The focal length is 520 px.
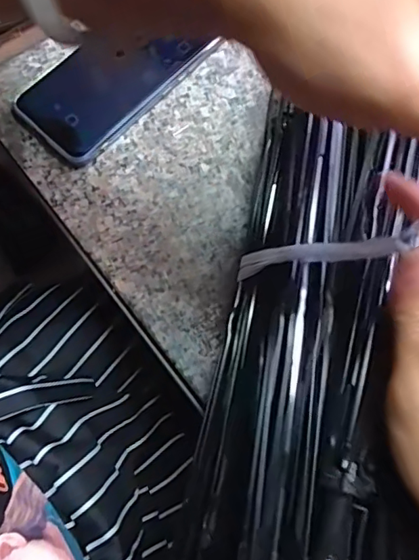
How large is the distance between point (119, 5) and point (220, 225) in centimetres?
19.1

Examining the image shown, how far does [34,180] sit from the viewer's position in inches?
14.11

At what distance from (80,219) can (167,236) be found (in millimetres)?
61

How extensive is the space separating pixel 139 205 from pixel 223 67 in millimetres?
128

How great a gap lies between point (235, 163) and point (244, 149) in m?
0.013

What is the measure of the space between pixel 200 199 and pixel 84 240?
83mm

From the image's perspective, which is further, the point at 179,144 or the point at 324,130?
the point at 179,144

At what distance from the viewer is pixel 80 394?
1.474 feet

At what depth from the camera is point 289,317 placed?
254 mm

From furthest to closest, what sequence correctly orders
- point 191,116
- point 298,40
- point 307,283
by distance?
point 191,116 > point 307,283 > point 298,40

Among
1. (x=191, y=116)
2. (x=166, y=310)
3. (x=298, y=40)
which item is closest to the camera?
(x=298, y=40)

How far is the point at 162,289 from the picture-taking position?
0.337 m

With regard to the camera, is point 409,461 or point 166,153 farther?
point 166,153

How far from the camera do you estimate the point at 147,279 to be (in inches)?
13.34

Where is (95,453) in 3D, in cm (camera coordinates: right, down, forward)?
(-8.6, 12.9, 40.6)

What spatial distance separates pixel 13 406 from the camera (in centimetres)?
40.1

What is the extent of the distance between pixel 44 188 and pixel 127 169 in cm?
5.9

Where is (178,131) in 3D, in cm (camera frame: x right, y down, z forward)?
(-2.3, -10.9, 36.7)

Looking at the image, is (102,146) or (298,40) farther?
(102,146)

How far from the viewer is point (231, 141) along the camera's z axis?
1.189 ft

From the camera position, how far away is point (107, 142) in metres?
0.357

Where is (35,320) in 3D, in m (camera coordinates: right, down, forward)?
(-0.156, 0.034, 0.471)

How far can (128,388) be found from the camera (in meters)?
0.492
